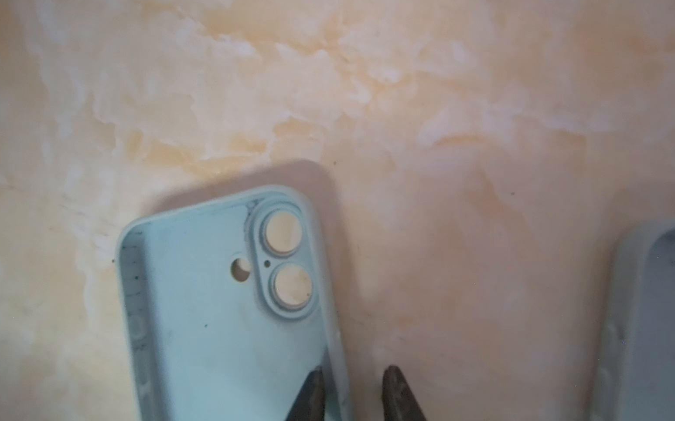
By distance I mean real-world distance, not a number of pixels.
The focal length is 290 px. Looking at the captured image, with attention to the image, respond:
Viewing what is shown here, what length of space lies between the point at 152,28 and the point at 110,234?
7.8cm

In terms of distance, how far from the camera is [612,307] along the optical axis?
84mm

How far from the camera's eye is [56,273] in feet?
0.409

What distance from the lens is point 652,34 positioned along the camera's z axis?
8.6 cm

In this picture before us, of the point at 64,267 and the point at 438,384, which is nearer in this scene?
the point at 438,384

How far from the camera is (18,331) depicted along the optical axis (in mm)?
127

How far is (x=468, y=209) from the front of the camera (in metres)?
0.094

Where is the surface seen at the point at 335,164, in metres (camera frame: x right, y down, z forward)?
(0.000, -0.015, 0.104)

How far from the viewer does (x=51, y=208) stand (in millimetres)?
127

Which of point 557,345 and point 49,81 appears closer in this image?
point 557,345

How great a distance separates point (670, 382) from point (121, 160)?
0.650 feet

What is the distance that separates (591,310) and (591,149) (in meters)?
0.047

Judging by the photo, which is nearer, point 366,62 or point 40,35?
point 366,62

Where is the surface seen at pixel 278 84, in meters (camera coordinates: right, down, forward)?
(-0.021, -0.043, 0.110)

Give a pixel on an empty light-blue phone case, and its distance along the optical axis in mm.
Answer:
[216,352], 107 mm

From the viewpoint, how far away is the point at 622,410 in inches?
3.22

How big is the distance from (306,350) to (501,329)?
0.064m

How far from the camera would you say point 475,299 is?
0.093 meters
